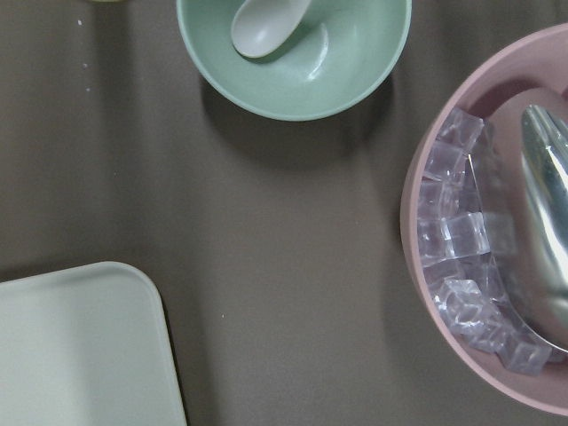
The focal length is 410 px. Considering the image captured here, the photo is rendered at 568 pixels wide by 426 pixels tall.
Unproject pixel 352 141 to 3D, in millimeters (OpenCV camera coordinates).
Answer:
(49, -51, 297)

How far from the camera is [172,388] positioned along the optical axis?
0.29m

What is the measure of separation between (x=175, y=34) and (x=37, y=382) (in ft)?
0.87

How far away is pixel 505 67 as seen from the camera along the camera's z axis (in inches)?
8.89

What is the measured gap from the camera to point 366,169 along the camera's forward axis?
0.976 ft

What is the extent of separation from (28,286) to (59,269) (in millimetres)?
23

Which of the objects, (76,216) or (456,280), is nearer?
(456,280)

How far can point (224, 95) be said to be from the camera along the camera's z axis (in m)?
0.24

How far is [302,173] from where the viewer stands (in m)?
0.30

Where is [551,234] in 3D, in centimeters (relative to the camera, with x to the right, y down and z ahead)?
(14.5, 1.3, 22.3)

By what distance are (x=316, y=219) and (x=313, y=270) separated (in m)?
0.04

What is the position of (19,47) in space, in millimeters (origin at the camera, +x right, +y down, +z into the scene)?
(-185, -114, 284)

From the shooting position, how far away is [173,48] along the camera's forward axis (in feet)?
0.95

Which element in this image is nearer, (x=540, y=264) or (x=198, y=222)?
(x=540, y=264)

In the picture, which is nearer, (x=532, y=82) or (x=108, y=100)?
(x=532, y=82)

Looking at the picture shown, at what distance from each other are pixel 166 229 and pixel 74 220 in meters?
0.06

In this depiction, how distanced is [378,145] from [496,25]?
0.12 m

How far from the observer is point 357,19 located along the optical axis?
0.915ft

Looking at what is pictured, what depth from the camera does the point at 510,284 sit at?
0.768 feet

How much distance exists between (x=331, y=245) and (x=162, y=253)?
121 millimetres

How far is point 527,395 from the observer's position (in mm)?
209
